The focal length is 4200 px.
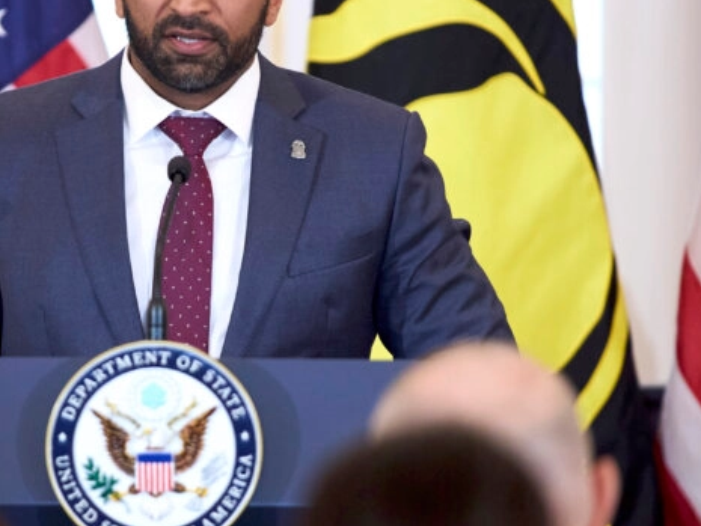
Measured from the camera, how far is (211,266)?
22.8ft

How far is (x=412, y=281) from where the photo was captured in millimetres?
6912

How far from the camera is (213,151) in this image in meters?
7.25

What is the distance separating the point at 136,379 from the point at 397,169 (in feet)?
6.57

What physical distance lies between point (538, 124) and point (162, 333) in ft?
13.5

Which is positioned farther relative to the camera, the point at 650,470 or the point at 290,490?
the point at 650,470

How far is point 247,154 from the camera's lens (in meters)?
7.25

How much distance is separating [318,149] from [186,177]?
967mm

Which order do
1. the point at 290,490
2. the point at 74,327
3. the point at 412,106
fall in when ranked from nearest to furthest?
the point at 290,490 → the point at 74,327 → the point at 412,106

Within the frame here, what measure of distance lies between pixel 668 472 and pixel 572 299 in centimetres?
47

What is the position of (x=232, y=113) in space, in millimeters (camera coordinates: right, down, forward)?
(-203, -258, 7254)

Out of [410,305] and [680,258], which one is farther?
[680,258]

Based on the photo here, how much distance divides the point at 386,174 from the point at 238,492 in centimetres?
203

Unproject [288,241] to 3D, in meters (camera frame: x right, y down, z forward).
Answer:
(-0.10, -0.03, 6.87)

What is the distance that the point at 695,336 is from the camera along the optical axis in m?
9.91

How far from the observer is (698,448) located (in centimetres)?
983

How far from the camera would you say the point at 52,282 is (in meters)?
6.83

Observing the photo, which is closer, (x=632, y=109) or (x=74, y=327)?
(x=74, y=327)

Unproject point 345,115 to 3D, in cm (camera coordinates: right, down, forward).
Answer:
(-1, -25, 725)

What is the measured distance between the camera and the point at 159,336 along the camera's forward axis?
584 cm

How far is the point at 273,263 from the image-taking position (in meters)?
6.81

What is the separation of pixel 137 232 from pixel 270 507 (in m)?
2.02

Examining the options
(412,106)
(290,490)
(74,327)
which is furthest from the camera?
(412,106)
